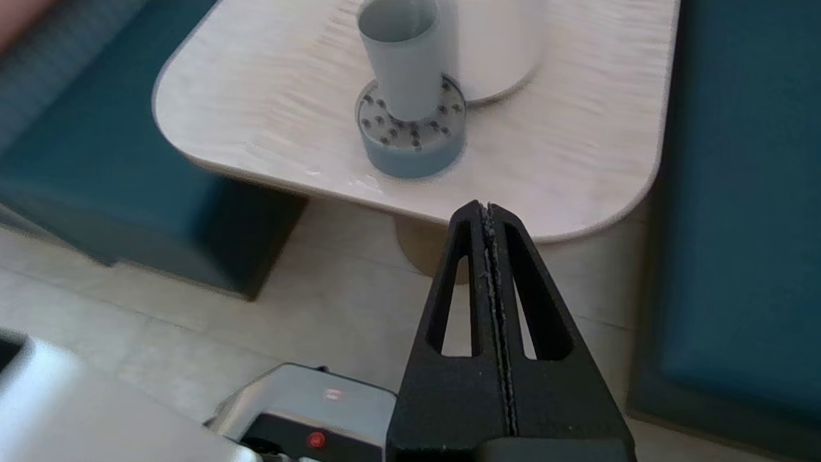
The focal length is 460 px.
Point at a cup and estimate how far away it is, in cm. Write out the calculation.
Location: (400, 13)
Endpoints: (368, 56), (440, 51)
Size in the image = √((440 - 368)² + (56 - 51)²) = 72 px
Physical size ≈ 6.7 cm
Depth = focal length · physical size / size in the image = 460 · 6.7 / 72 = 42.8 cm
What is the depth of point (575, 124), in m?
0.54
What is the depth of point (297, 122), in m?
0.56
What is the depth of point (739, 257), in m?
0.76
